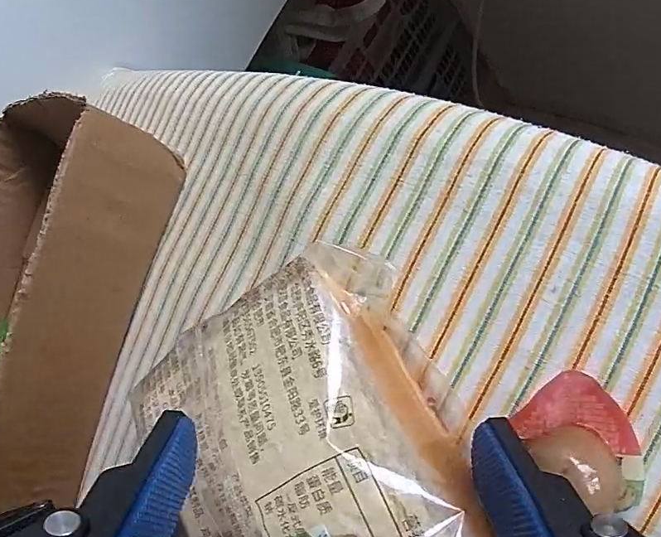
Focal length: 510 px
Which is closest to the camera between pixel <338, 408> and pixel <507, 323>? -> Pixel <338, 408>.
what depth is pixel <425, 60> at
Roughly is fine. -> 672 mm.
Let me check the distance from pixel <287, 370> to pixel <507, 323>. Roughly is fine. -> 61 mm.
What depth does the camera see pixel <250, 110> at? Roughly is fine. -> 215 mm.
